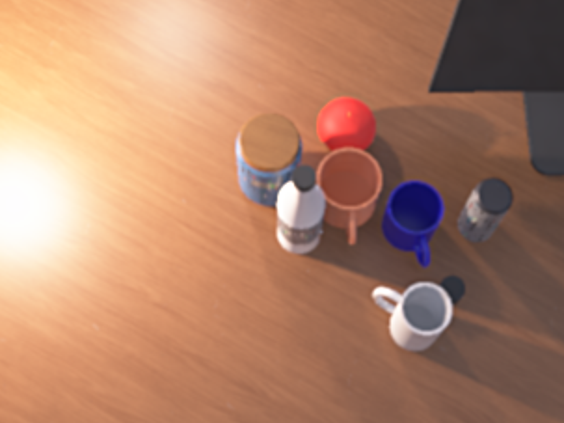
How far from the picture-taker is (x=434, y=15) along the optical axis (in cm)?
152.4

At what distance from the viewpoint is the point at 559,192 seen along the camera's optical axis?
143.0cm

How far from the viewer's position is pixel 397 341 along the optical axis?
4.437ft

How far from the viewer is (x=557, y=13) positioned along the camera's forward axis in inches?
44.92

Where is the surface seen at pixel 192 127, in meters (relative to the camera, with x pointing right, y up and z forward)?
(-0.131, 0.124, 1.458)

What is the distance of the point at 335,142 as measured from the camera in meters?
1.391

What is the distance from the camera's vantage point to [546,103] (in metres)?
1.466

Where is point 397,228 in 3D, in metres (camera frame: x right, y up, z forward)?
(0.157, -0.023, 1.329)

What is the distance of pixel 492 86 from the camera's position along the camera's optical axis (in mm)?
1330

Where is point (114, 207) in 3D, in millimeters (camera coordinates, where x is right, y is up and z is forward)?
(-235, 6, 1418)

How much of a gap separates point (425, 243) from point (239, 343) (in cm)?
28.8

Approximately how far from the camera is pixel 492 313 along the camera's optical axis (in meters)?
1.372

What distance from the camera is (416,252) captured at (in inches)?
54.17
